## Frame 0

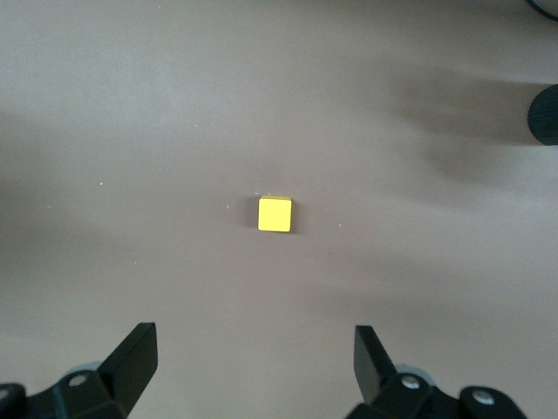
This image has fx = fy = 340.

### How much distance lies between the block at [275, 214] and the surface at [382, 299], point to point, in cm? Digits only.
25.0

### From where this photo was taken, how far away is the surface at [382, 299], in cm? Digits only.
59.3

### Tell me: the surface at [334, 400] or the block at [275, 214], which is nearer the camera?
block at [275, 214]

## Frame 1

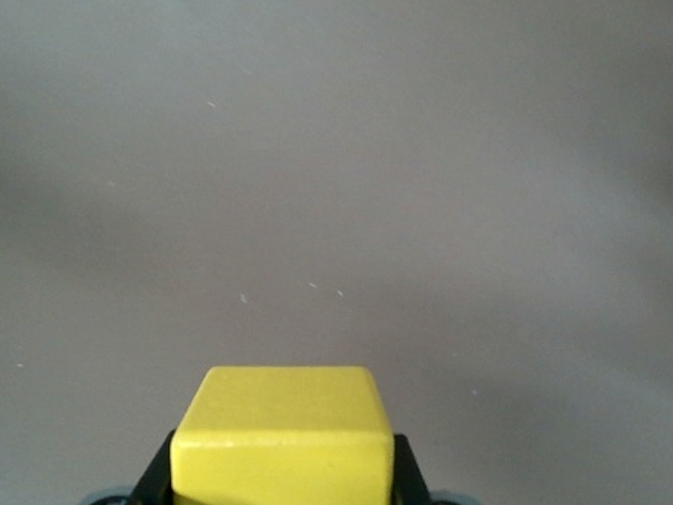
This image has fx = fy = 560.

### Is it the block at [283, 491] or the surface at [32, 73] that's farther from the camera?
surface at [32, 73]

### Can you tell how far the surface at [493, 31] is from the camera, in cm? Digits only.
38.7

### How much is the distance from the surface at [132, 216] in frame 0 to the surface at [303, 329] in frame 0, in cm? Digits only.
36.1

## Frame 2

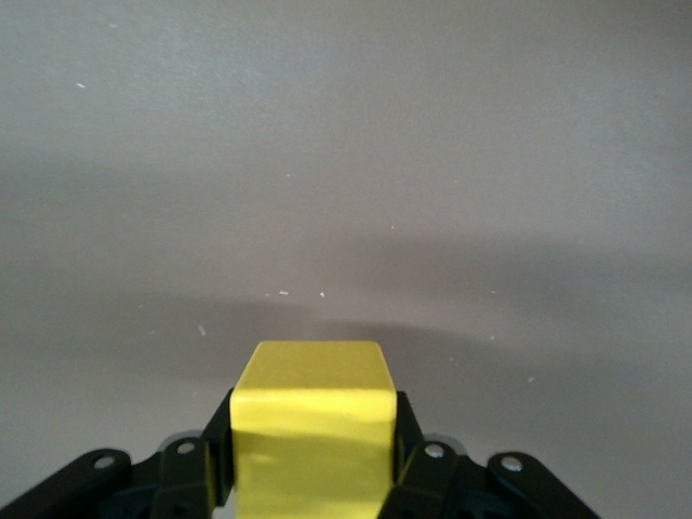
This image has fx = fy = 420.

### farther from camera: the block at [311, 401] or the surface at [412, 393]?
surface at [412, 393]

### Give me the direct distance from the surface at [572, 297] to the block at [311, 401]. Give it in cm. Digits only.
17.1

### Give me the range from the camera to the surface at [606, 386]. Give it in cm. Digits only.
24.2

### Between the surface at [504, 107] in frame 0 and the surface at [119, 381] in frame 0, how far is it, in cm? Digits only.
63.7

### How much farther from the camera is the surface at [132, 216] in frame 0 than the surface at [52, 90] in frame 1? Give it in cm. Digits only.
18.0

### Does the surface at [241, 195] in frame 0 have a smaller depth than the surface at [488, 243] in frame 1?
no

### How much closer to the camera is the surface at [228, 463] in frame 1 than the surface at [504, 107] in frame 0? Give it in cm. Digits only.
41.2

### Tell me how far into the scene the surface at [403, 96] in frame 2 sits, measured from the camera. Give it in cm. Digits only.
21.1

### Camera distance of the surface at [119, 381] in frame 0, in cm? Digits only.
11.5

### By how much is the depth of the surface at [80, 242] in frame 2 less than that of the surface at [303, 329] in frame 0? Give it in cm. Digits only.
37.0

